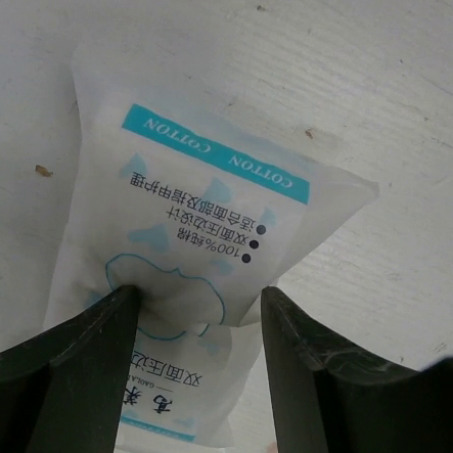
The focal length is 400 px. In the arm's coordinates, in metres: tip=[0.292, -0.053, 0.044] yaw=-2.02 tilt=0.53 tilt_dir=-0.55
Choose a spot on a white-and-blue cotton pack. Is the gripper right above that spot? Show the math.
White-and-blue cotton pack: pixel (193, 212)
Where the gripper would land: (197, 294)
Offset right in the image ~ 0.000 m
Offset up in the image ~ 0.035 m
Image right, in the arm's axes = (cos(yaw), sin(yaw)) = (cos(-2.02), sin(-2.02)) = (-0.434, -0.901)
Image up, in the arm's axes = (-sin(yaw), cos(yaw)) = (0.901, -0.434)
Move = offset right * image right + offset up * image up = 0.000 * (-0.434, -0.901) + 0.035 * (0.901, -0.434) = (0.032, -0.015) m
Target = tip + move = (0.292, -0.053) + (0.032, -0.015) = (0.324, -0.068) m
Length of the move = sqrt(0.032**2 + (-0.015)**2) = 0.035 m
Lined up (within 0.02 m)? 0.035 >= 0.02, so no
